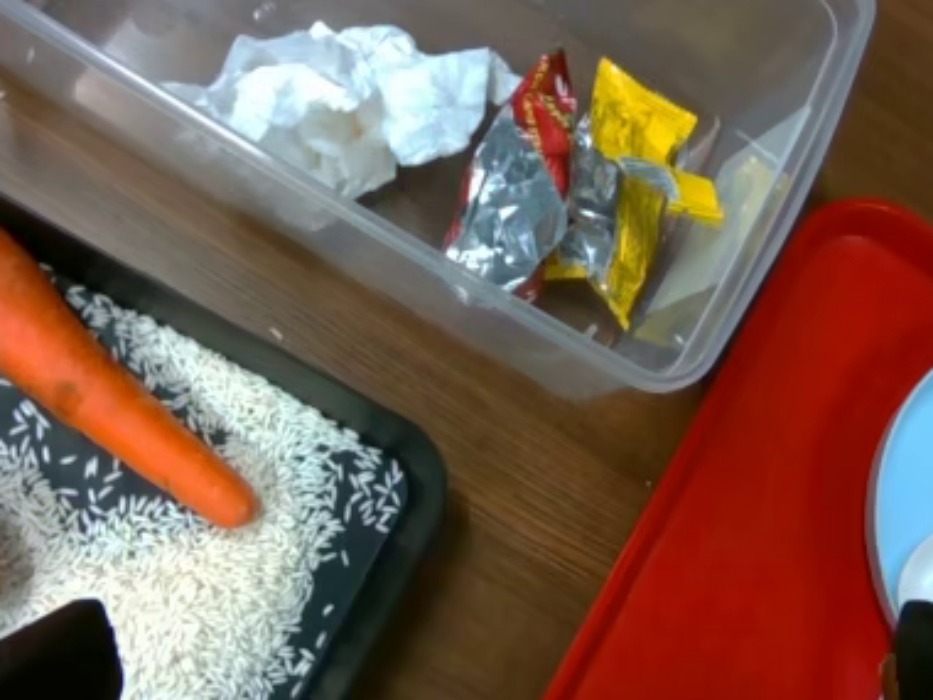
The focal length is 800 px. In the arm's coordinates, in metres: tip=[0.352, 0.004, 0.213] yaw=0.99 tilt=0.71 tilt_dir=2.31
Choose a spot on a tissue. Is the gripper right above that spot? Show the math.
Tissue: pixel (357, 104)
Where the gripper would land: (388, 575)
Error right in the image ≈ -0.021 m
Error up in the image ≈ 0.165 m
Image right, in the arm's axes = (cos(yaw), sin(yaw)) = (cos(0.99), sin(0.99)) = (0.549, 0.836)
Image up, in the arm's axes = (-sin(yaw), cos(yaw)) = (-0.836, 0.549)
Move = error right · image right + error up · image up = -0.021 · (0.549, 0.836) + 0.165 · (-0.836, 0.549) = (-0.149, 0.073) m
Goal = tip + move = (0.352, 0.004) + (-0.149, 0.073) = (0.203, 0.077) m
Distance to move = √((-0.149)² + 0.073²) = 0.166 m
Lined up (within 0.02 m)? 0.166 ≥ 0.02, so no
